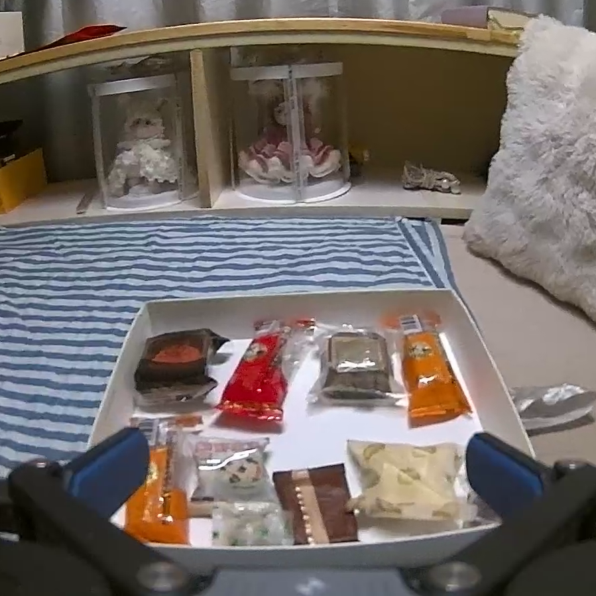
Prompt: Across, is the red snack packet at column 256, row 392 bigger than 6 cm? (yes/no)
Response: no

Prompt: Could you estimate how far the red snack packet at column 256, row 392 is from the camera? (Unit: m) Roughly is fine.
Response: 0.41 m

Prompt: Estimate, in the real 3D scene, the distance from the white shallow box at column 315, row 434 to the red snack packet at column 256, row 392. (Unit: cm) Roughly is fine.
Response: 6 cm

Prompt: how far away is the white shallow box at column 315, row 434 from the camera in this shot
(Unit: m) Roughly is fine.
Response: 0.40 m

